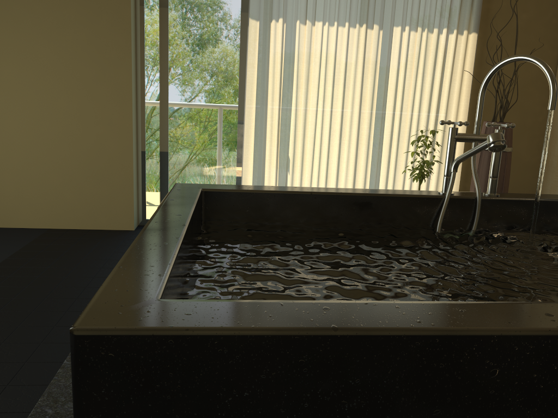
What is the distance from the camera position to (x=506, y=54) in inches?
148

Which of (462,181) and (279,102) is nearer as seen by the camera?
(279,102)

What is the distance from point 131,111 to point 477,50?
2.69 metres

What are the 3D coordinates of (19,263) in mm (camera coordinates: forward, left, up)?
(2947, 1580, -376)

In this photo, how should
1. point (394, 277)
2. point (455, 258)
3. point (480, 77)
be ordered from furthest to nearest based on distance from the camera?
1. point (480, 77)
2. point (455, 258)
3. point (394, 277)

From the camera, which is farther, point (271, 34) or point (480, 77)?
point (480, 77)

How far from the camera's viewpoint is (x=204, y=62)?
3.74m

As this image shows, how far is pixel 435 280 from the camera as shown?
3.69 feet

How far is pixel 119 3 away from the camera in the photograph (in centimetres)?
345

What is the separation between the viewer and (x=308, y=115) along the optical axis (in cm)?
367

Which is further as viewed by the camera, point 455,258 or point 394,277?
point 455,258

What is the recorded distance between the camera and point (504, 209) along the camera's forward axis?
5.40ft

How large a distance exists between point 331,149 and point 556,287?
2.69m

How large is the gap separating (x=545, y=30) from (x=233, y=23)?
2423 mm

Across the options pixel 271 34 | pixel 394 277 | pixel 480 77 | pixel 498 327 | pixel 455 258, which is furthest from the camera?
pixel 480 77

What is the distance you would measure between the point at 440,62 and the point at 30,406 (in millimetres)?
3428

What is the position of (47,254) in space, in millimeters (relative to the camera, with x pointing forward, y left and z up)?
(3129, 1498, -342)

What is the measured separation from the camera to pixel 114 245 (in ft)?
11.1

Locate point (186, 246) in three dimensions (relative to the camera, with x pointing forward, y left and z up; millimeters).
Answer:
(1051, 202, -98)

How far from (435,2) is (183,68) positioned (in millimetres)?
1958

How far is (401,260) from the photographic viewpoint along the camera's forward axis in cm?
127

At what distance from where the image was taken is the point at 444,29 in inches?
144

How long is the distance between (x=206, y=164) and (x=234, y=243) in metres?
2.62
